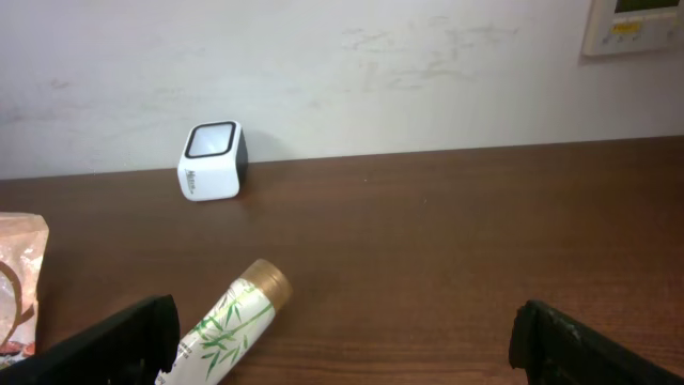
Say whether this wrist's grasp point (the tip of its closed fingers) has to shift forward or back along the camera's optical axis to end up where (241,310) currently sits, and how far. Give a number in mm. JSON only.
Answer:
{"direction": "forward", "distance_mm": 184}

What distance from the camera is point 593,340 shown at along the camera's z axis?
0.221 ft

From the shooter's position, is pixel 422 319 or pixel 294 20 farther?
pixel 294 20

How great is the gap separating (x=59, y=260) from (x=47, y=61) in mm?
376

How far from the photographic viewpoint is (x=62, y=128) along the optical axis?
65.1 centimetres

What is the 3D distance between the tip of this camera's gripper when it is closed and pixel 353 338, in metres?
0.219

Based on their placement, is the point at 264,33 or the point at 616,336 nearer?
the point at 616,336

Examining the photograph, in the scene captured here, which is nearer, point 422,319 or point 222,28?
point 422,319

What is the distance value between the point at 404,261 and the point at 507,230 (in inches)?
5.17

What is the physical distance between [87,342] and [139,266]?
39.7 centimetres

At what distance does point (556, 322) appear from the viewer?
7.7cm

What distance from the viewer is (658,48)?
525 mm

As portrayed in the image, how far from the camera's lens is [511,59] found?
541mm

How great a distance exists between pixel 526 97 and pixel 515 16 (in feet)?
0.421

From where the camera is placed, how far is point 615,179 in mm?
477

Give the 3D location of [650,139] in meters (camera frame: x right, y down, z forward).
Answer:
(0.520, -0.087, 0.574)

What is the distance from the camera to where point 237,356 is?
27.0cm

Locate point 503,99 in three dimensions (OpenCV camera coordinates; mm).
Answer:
(273, -152, 572)

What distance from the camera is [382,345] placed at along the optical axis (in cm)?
28.5

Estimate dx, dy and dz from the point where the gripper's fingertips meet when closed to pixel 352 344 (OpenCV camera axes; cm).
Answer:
(1.1, 9.3, 19.4)

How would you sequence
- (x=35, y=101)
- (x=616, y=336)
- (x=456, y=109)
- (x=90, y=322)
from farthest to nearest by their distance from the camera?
(x=35, y=101) > (x=456, y=109) > (x=90, y=322) > (x=616, y=336)

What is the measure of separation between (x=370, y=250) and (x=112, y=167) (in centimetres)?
57.8

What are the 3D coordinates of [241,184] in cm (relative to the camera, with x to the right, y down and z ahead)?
(-15.7, -1.1, 55.6)

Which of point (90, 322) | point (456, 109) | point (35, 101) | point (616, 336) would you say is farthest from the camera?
point (35, 101)

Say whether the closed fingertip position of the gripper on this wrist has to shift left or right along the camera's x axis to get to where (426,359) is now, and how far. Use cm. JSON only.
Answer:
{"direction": "right", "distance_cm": 6.9}

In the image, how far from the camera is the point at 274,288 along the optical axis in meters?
0.300

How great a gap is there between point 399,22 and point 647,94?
420mm
